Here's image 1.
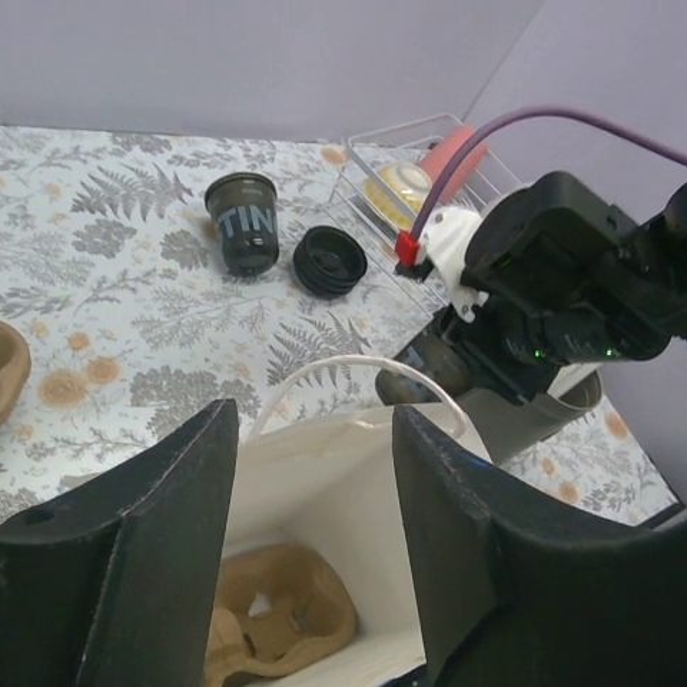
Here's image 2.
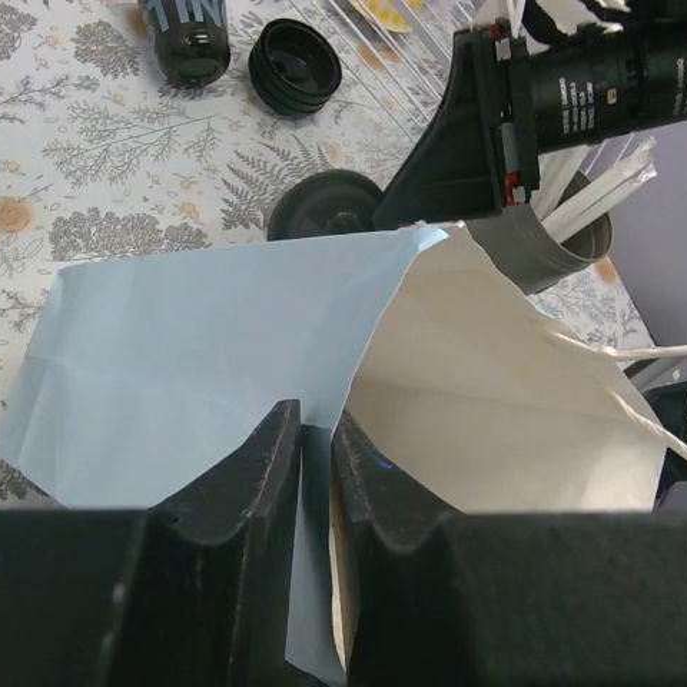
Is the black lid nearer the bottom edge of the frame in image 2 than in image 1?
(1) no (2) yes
1
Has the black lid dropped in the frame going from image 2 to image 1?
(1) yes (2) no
1
